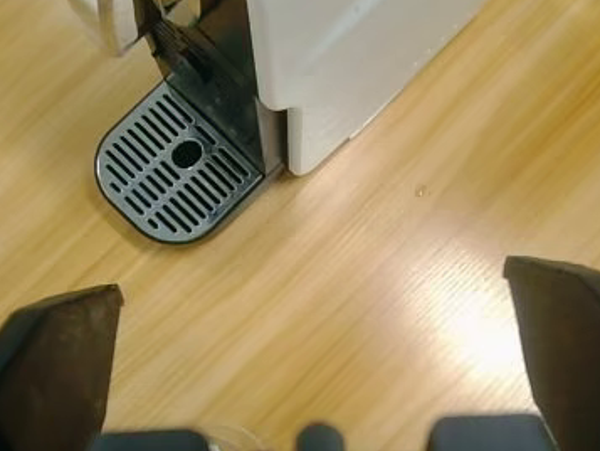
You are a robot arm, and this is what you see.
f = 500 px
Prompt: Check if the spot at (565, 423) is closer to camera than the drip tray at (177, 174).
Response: yes

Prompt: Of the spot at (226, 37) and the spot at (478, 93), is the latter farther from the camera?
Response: yes

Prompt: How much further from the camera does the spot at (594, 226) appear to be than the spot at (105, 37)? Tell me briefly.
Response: By about 5.6 inches.

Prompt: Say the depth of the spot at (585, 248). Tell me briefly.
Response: Around 12.8 inches.

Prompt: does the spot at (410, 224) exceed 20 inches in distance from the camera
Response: no

